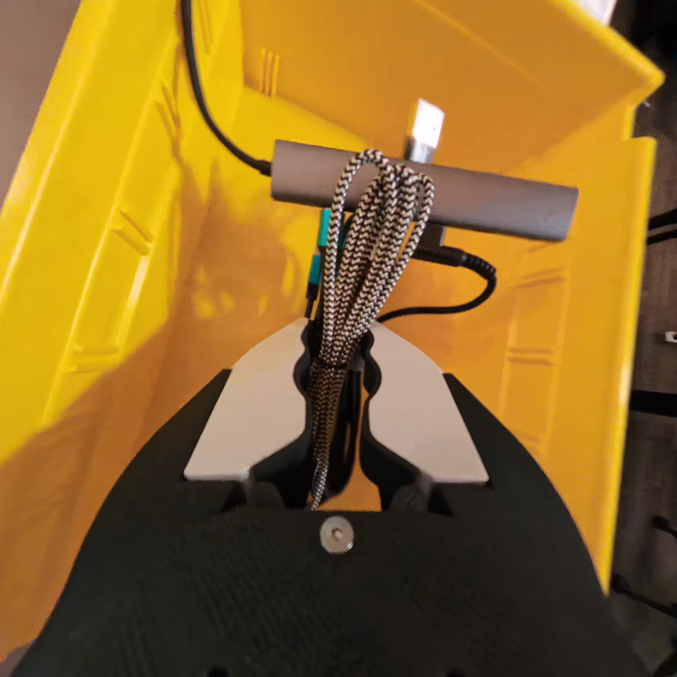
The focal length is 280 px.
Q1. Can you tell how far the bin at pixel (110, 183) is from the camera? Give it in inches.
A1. 3 inches

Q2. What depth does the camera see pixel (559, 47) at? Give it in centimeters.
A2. 13 centimeters

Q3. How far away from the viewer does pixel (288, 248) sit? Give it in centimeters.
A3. 18 centimeters

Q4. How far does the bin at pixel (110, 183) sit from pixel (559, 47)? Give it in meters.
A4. 0.20 meters

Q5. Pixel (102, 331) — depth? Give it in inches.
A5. 4 inches

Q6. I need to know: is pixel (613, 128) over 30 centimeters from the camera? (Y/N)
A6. N

